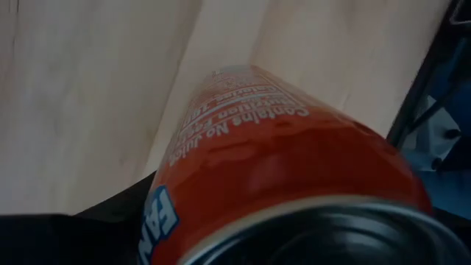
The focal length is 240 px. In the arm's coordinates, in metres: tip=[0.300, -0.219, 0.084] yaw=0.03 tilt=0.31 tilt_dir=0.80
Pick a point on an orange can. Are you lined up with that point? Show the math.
Orange can: at (280, 162)
Spot straight below the gripper: (258, 176)
Error right in the picture ≈ -0.014 m, after correcting for the viewing angle (in raw pixels, the point is right of the landing spot)
Error up in the picture ≈ 0.021 m
Picture right, in the arm's axes = (cos(yaw), sin(yaw)) = (cos(0.03), sin(0.03)) = (1.000, 0.030)
Picture up, in the arm's axes = (-sin(yaw), cos(yaw)) = (-0.030, 1.000)
Move = error right * picture right + error up * picture up = -0.014 * (1.000, 0.030) + 0.021 * (-0.030, 1.000) = (-0.015, 0.021) m
Target = tip + move = (0.300, -0.219) + (-0.015, 0.021) = (0.285, -0.198) m
Length of the move = sqrt((-0.015)^2 + 0.021^2) = 0.026 m
Lined up (within 0.02 m)? 0.026 >= 0.02, so no
